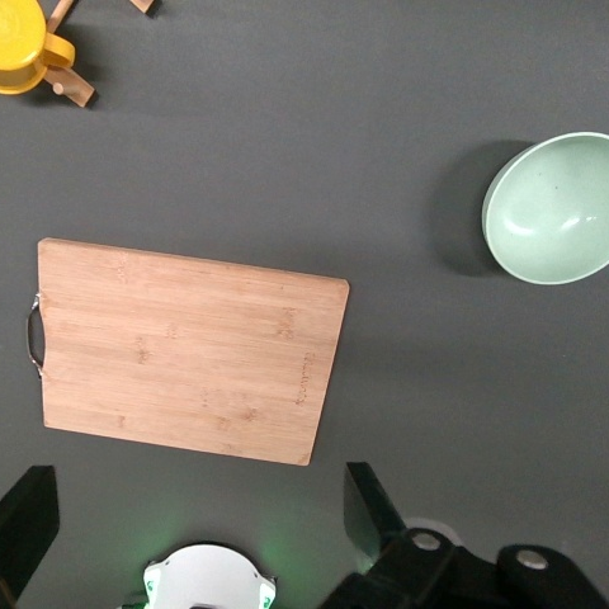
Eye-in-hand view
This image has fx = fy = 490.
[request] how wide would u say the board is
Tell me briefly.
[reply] The true width of the board is 12.9 inches.
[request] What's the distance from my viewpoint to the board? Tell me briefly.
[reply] The camera depth at the board is 21.9 inches.
